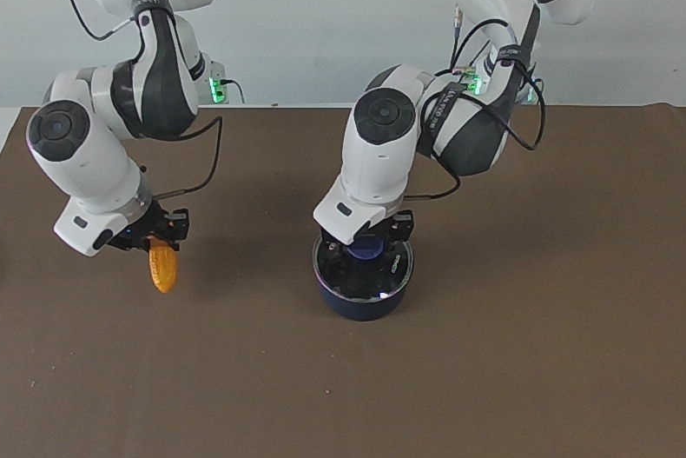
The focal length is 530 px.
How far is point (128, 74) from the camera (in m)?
0.65
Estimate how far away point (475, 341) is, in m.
0.92
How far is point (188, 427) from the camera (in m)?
0.82
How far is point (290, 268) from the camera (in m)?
0.99
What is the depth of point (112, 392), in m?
0.85
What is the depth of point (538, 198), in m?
1.09
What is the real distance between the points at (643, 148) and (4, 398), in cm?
132.2
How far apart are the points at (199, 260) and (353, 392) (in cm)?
37.7
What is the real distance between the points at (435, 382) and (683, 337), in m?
0.45
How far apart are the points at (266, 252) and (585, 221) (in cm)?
63.5
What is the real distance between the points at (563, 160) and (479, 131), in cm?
61.5
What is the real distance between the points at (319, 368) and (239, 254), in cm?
27.1
